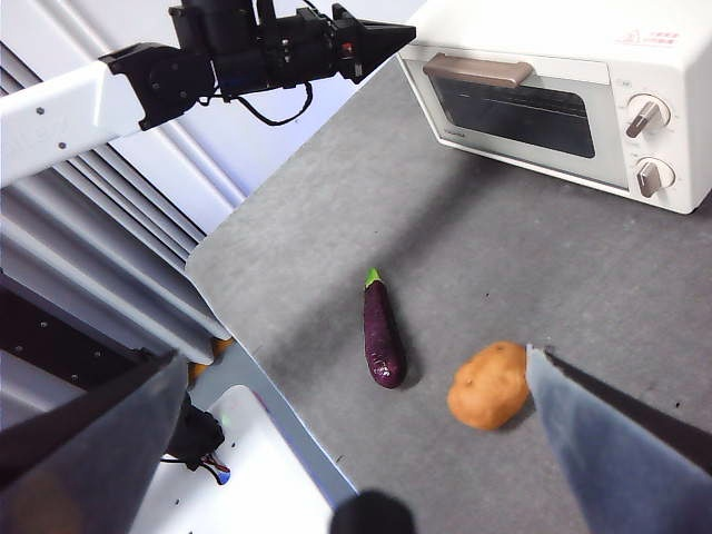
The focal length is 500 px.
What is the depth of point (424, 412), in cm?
9.5
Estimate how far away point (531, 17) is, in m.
0.50
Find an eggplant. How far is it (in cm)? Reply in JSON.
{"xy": [382, 329], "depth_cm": 58.0}
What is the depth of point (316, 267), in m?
0.75
